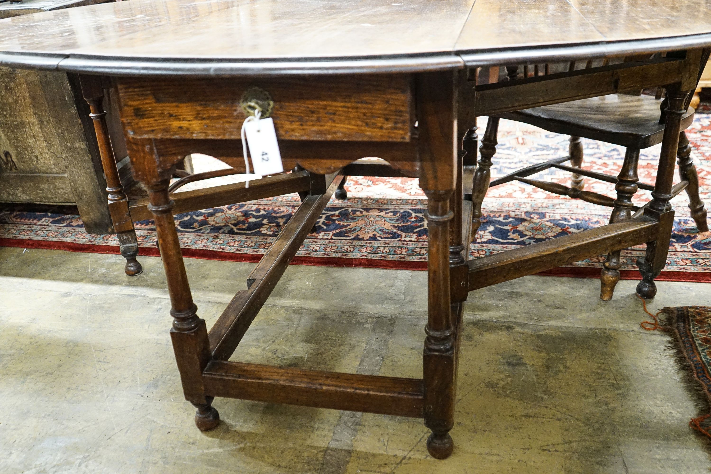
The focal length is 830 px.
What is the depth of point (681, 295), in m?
1.926
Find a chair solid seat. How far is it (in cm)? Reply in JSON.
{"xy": [603, 119], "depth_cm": 191.2}
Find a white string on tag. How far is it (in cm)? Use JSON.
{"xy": [244, 141], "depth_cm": 121.9}
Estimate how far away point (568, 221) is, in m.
2.387
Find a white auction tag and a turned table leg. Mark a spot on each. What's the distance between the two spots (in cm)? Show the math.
White auction tag: pixel (263, 146), depth ≈ 121.5 cm
Turned table leg: pixel (437, 253), depth ≈ 132.1 cm
Offset across the image ≈ 31.0 cm
Depth offset = 132.1 - 121.5 = 10.6 cm
Distance = √(offset across the image² + depth offset²) = √(31.0² + 10.6²) = 32.8 cm
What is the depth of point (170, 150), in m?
1.306
